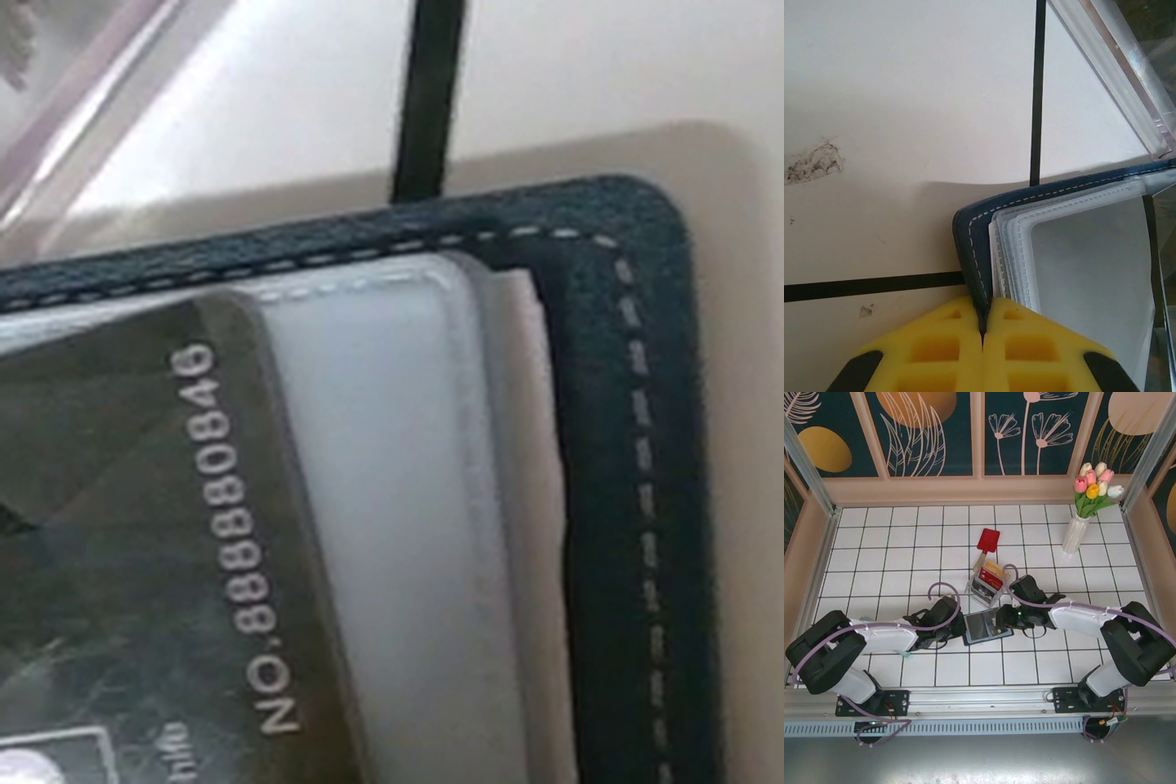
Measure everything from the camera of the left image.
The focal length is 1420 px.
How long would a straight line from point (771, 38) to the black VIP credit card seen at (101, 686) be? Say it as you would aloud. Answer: Sixty-one millimetres.
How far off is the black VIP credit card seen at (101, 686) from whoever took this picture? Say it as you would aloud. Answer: One hundred millimetres.
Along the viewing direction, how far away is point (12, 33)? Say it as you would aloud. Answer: One hundred eight millimetres.
